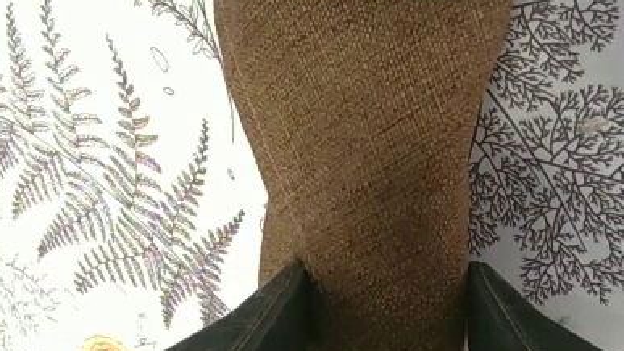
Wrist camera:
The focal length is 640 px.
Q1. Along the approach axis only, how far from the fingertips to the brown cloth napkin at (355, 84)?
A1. about 1.4 cm

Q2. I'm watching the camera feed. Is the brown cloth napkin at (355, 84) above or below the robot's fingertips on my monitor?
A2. above

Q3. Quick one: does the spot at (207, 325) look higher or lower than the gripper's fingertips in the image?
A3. lower

